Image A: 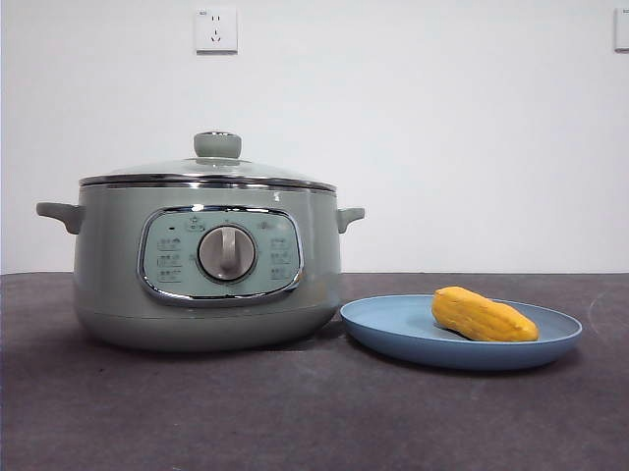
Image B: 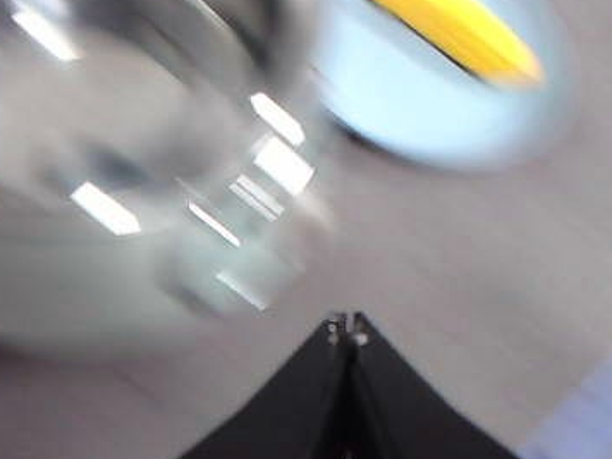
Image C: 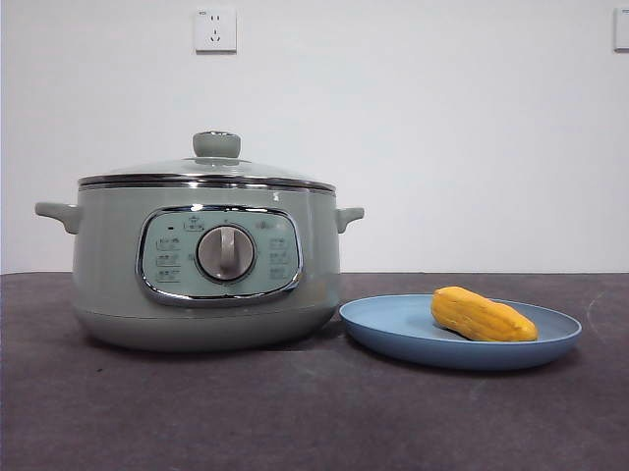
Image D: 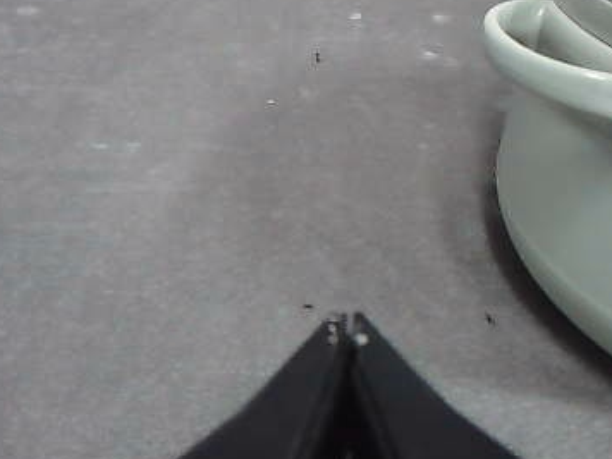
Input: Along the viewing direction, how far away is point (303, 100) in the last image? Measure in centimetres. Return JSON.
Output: {"result_cm": 46.6}
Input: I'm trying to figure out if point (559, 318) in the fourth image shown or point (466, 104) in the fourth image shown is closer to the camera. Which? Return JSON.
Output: {"result": "point (559, 318) in the fourth image shown"}
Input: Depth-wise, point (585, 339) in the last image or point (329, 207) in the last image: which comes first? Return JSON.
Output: {"result": "point (585, 339) in the last image"}
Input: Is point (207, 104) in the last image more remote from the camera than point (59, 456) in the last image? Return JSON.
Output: {"result": true}
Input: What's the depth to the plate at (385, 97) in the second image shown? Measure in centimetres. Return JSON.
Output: {"result_cm": 50.0}
